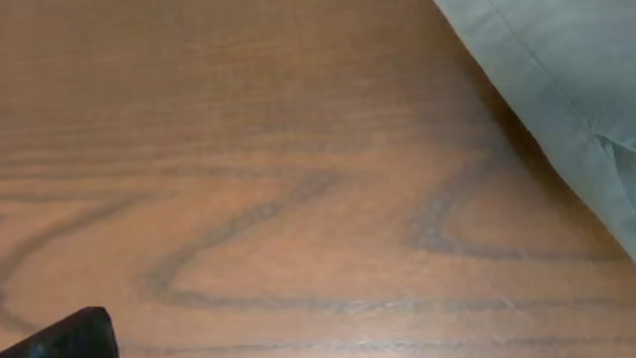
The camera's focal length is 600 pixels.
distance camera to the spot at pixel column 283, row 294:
301 millimetres
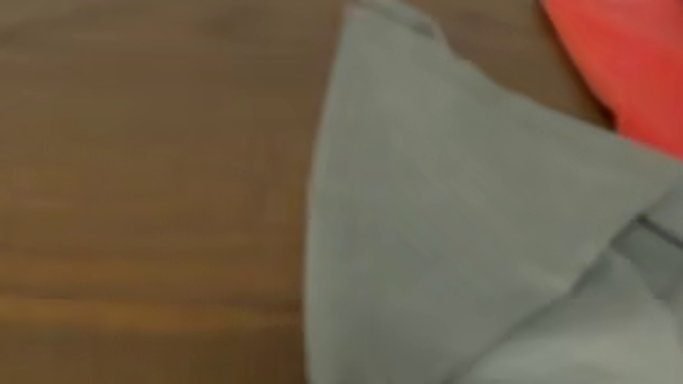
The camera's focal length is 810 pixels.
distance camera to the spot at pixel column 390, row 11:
480 millimetres
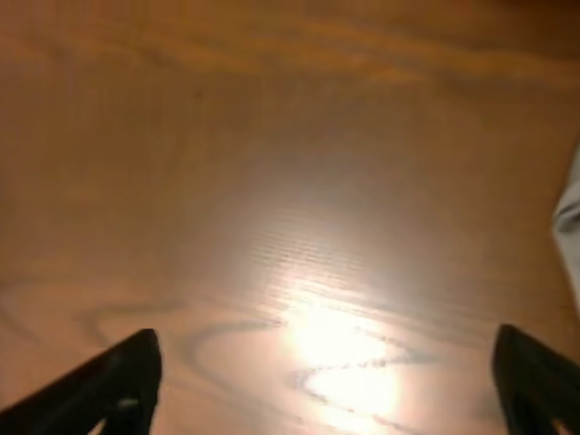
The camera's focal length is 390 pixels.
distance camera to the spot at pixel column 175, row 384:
337 millimetres
